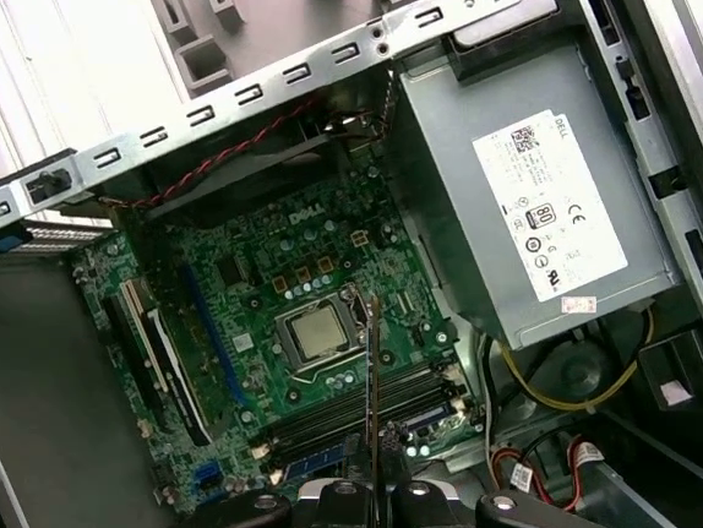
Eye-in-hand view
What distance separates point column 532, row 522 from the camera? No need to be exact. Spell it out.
Four inches.
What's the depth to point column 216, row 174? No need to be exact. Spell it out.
Eight inches.
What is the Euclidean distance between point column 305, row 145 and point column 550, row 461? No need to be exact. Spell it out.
Twelve inches.
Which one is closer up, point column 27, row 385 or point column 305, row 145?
Point column 305, row 145.
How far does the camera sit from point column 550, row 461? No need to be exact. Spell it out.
Fourteen inches.
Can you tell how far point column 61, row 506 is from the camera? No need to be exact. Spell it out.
Ten inches.
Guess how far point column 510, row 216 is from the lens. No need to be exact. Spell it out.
Nine inches.
